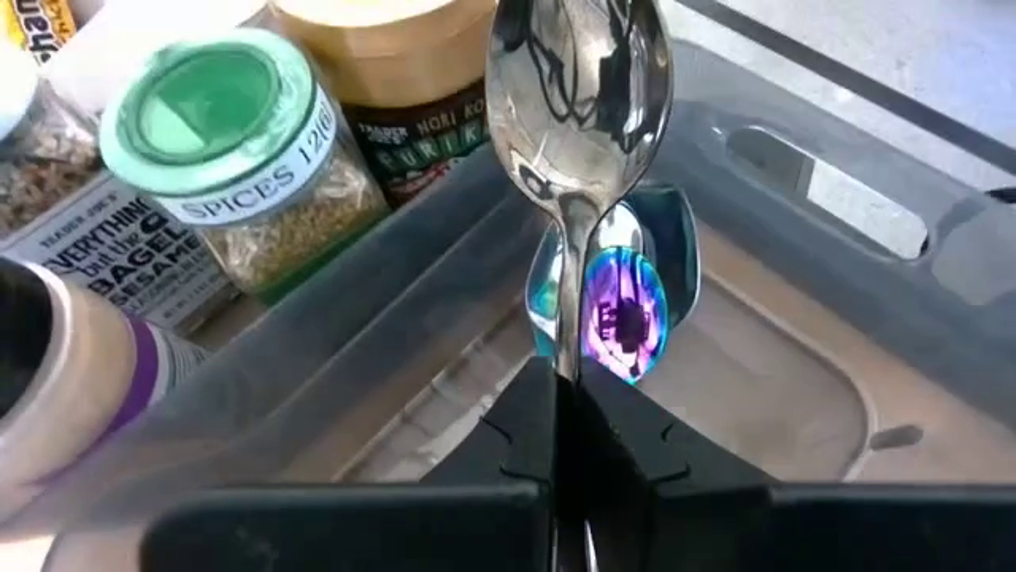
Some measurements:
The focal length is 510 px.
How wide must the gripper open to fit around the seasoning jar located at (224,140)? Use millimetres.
It's about 40 millimetres across.
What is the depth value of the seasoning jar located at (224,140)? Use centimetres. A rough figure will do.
About 10 centimetres.
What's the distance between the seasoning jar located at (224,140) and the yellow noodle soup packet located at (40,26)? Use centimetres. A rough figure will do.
They're about 19 centimetres apart.
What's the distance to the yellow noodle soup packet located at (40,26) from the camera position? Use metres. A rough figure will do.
0.21 metres.
